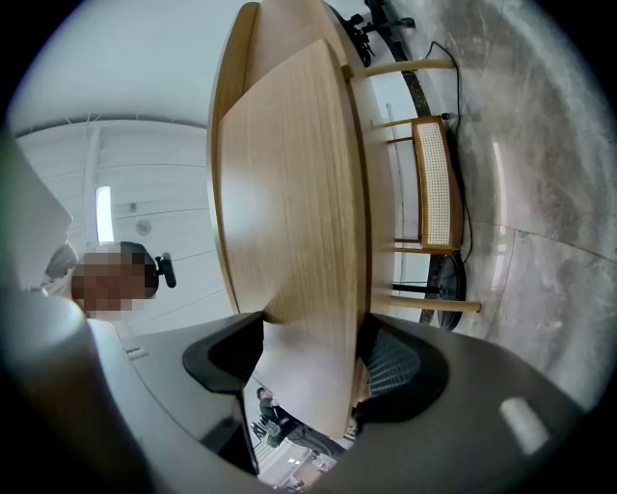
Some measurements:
Prompt: Which is farther from the spot the photo was taken from, the spot at <400, 177> or the spot at <204, 320>?
Response: spot at <204, 320>

Prompt: farther from camera: the spot at <425, 216> or the spot at <190, 243>?
Response: spot at <190, 243>

Prompt: Find the distance between the spot at <425, 273> and the camera. (in centimetres) Leave out the unit.
Response: 85.3

Prompt: which one closer to camera, the spot at <404, 304> or the spot at <211, 277>?
Response: spot at <404, 304>

